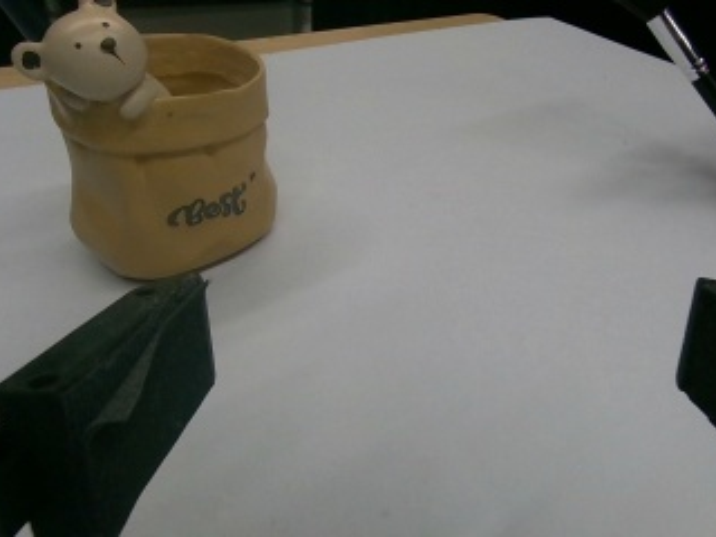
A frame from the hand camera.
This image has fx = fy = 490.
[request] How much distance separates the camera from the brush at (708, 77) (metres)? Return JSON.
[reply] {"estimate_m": 0.277}
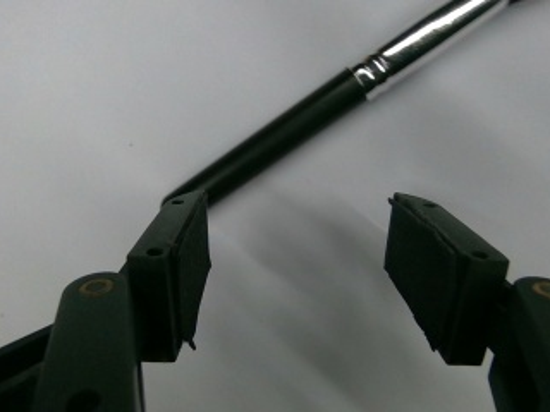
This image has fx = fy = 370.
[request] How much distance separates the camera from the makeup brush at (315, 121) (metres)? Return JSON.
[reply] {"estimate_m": 0.114}
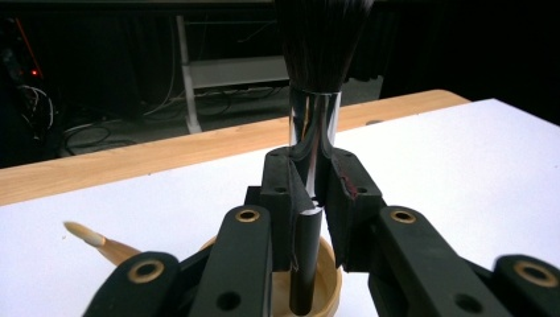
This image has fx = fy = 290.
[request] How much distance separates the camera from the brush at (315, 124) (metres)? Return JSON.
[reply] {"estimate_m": 0.087}
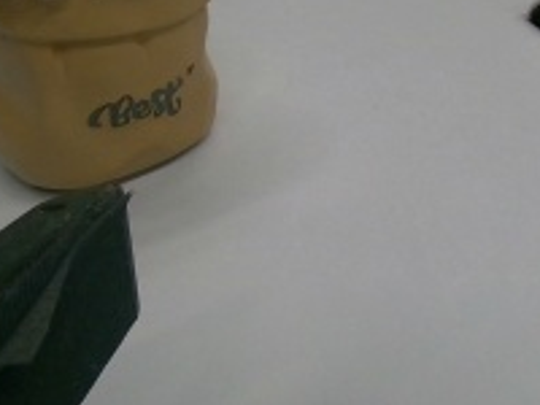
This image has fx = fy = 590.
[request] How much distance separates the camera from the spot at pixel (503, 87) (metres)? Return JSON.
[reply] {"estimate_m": 0.284}
